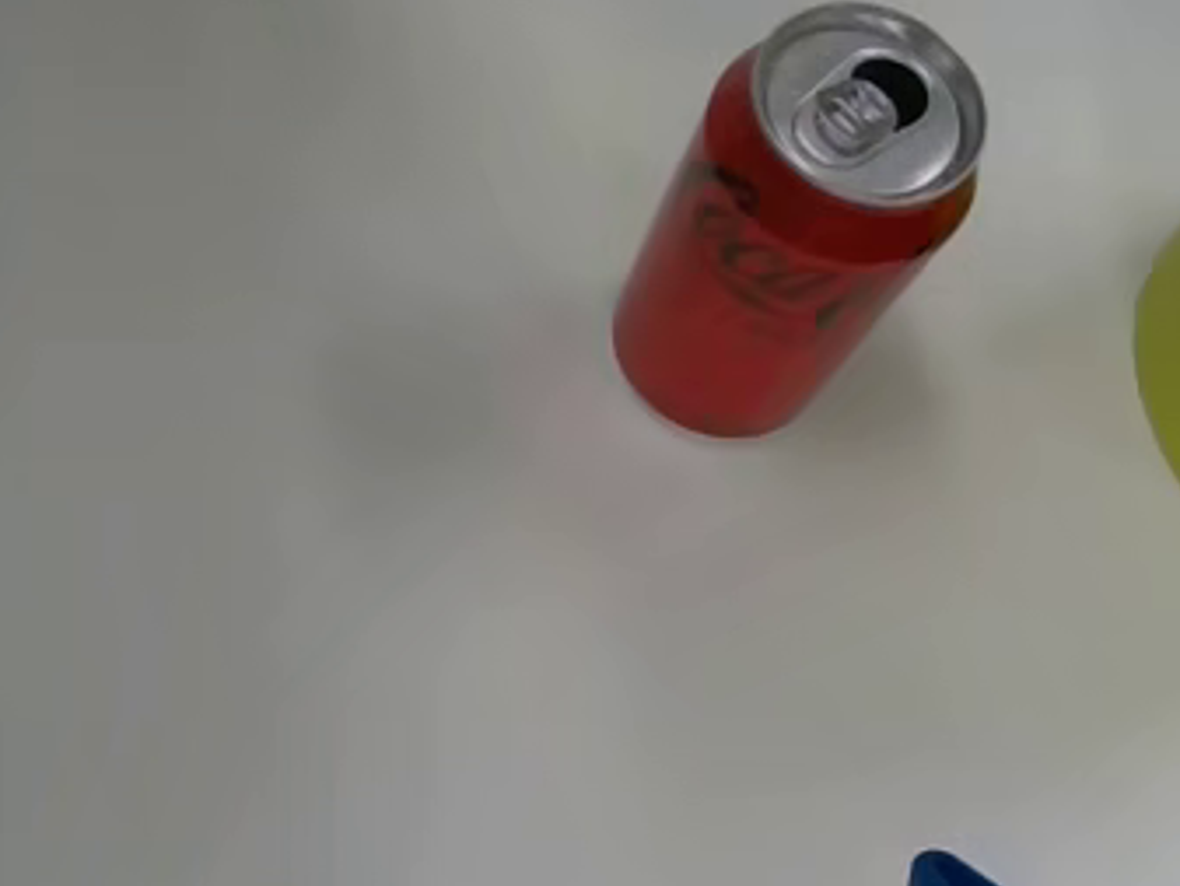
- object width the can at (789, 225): 6.3 centimeters
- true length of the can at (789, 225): 12.6 centimeters
